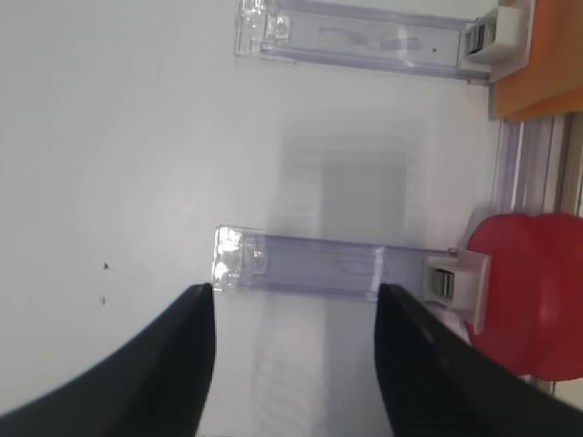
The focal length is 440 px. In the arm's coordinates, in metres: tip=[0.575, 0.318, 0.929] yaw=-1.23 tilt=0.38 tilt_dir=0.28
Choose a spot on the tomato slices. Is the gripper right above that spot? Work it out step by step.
Tomato slices: pixel (533, 292)
Spot straight below the gripper: (285, 246)
Error right in the picture ≈ 0.108 m
Error up in the picture ≈ -0.014 m
Picture right, in the arm's axes = (cos(yaw), sin(yaw)) = (cos(-1.23), sin(-1.23)) = (0.334, -0.942)
Picture up, in the arm's axes = (-sin(yaw), cos(yaw)) = (0.942, 0.334)
Move = error right * picture right + error up * picture up = 0.108 * (0.334, -0.942) + (-0.014) * (0.942, 0.334) = (0.023, -0.106) m
New position = tip + move = (0.575, 0.318) + (0.023, -0.106) = (0.598, 0.212) m
Distance to move = sqrt(0.023^2 + (-0.106)^2) = 0.108 m
Lined up (within 0.02 m)? 0.108 >= 0.02, so no
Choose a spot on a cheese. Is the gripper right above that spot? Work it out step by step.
Cheese: pixel (543, 55)
Spot straight below the gripper: (285, 246)
Error right in the picture ≈ 0.125 m
Error up in the picture ≈ 0.098 m
Picture right, in the arm's axes = (cos(yaw), sin(yaw)) = (cos(-1.23), sin(-1.23)) = (0.334, -0.942)
Picture up, in the arm's axes = (-sin(yaw), cos(yaw)) = (0.942, 0.334)
Move = error right * picture right + error up * picture up = 0.125 * (0.334, -0.942) + 0.098 * (0.942, 0.334) = (0.134, -0.085) m
New position = tip + move = (0.575, 0.318) + (0.134, -0.085) = (0.709, 0.233) m
Distance to move = sqrt(0.134^2 + (-0.085)^2) = 0.159 m
Lined up (within 0.02 m)? 0.159 >= 0.02, so no
